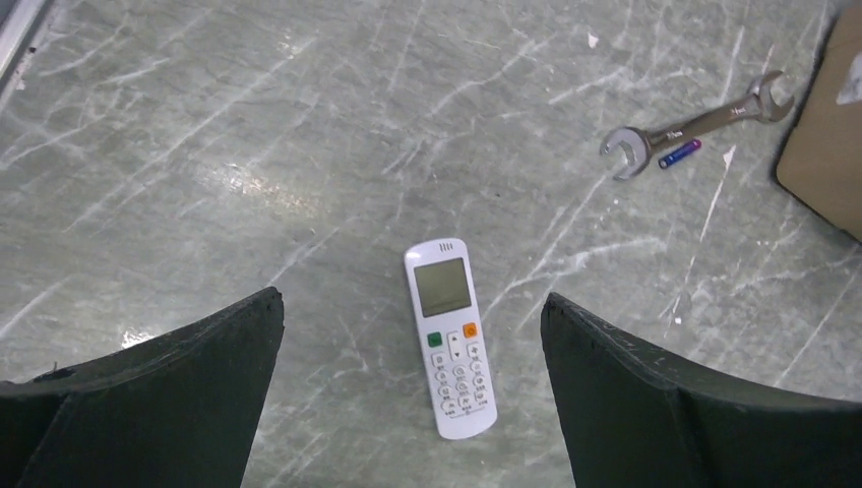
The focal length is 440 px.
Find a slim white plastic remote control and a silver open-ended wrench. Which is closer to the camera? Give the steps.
Slim white plastic remote control: pixel (435, 258), depth ≈ 30.7 cm
Silver open-ended wrench: pixel (641, 142), depth ≈ 37.4 cm
Depths: 30.7 < 37.4
Closer: slim white plastic remote control
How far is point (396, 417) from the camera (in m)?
0.324
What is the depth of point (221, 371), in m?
0.106
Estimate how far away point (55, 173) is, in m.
0.259
